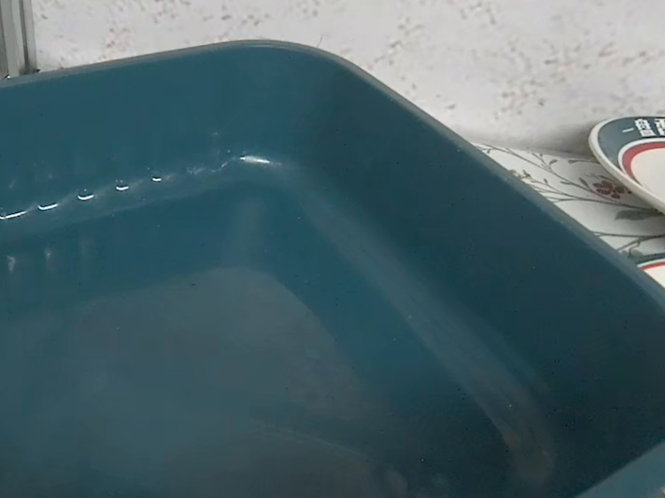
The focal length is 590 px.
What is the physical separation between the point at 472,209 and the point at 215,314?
4.54 inches

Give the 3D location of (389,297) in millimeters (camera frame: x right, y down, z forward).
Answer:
(22, 21, 292)

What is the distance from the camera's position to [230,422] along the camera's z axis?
0.226m

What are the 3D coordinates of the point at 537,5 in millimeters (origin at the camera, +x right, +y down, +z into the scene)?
(122, -146, 434)

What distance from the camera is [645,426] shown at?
0.220m

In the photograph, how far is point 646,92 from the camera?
18.55 inches

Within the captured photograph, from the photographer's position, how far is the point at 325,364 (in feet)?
0.841

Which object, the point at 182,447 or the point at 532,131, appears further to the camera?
the point at 532,131

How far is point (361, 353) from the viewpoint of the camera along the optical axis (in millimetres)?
265

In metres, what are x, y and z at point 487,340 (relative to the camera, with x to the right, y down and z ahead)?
(0.058, 0.035, 0.275)

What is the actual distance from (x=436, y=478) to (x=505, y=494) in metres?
0.023

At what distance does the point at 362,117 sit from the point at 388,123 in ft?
0.056

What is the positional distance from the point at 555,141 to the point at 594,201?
3.58 inches

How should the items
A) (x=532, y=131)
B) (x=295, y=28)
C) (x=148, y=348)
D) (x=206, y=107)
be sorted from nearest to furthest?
(x=148, y=348) < (x=206, y=107) < (x=295, y=28) < (x=532, y=131)

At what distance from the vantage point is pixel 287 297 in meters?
0.280

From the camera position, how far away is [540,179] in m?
0.419

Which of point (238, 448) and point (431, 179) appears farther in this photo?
point (431, 179)

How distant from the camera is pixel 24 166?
273 millimetres

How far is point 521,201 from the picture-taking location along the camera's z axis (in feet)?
0.861

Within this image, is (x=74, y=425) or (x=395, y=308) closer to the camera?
(x=74, y=425)

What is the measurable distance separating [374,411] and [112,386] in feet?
0.335

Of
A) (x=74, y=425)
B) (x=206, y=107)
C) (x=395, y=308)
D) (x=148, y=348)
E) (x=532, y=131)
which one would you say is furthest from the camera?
(x=532, y=131)

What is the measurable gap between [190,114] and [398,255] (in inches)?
5.00
